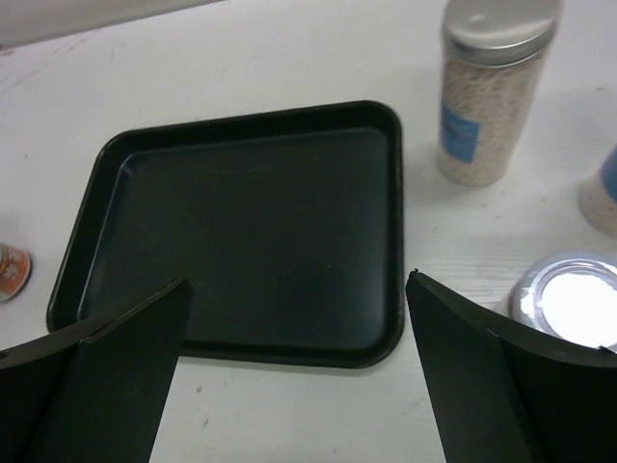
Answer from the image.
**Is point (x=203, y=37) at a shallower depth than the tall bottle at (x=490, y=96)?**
No

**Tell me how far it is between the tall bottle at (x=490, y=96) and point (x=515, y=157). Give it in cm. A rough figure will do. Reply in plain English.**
13 cm or so.

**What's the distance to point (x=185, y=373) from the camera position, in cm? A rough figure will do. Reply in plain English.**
Around 33 cm.

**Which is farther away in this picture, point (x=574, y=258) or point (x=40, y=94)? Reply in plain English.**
That's point (x=40, y=94).

